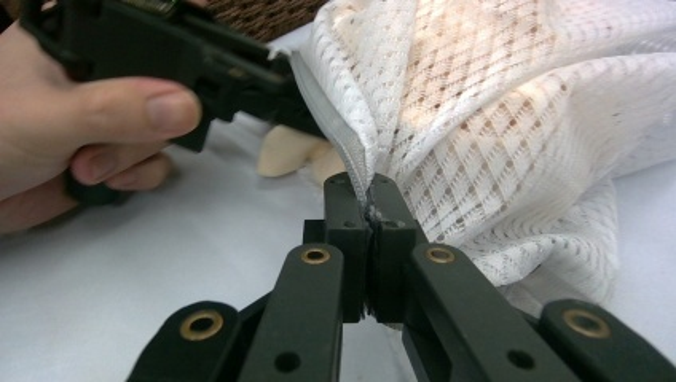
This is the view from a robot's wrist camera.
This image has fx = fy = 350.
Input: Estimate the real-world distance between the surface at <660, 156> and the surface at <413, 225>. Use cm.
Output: 17.0
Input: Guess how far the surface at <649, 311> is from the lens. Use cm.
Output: 13.0
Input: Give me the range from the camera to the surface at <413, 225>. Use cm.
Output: 7.9
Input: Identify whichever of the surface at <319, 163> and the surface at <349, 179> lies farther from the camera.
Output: surface at <319, 163>
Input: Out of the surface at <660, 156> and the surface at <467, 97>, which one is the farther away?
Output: surface at <660, 156>
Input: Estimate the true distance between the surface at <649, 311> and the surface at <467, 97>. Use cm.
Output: 10.6
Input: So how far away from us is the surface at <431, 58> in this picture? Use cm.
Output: 13.8
